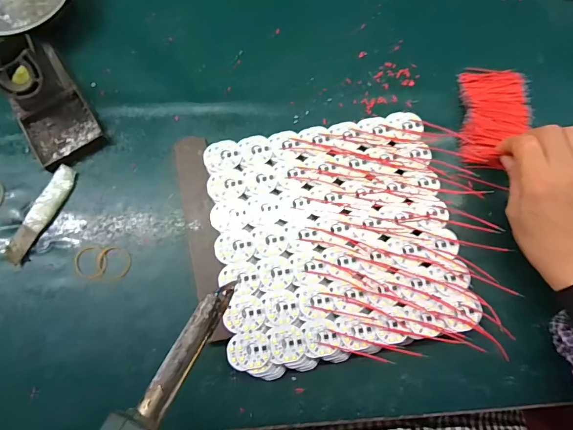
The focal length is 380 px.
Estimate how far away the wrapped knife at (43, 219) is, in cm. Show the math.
Edges: (71, 167), (10, 261)
Actual span across the view ≈ 11.3 cm
Span in the image = √((71 - 10)² + (261 - 167)²) = 112 px
Distance from the camera = focal length · actual span / span in the image = 380 · 11.3 / 112 = 38.3 cm
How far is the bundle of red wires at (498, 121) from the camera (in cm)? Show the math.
Edges: (494, 70), (494, 167)
Actual span across the view ≈ 10.3 cm
Span in the image = 167 - 70 = 97 px
Distance from the camera = focal length · actual span / span in the image = 380 · 10.3 / 97 = 40.4 cm
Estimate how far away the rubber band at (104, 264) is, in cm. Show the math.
Edges: (96, 263), (132, 263)
Actual span across the view ≈ 3.5 cm
Span in the image = 132 - 96 = 36 px
Distance from the camera = focal length · actual span / span in the image = 380 · 3.5 / 36 = 36.9 cm
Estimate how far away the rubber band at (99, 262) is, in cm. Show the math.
Edges: (74, 262), (106, 262)
Actual span across the view ≈ 3.3 cm
Span in the image = 106 - 74 = 32 px
Distance from the camera = focal length · actual span / span in the image = 380 · 3.3 / 32 = 39.2 cm
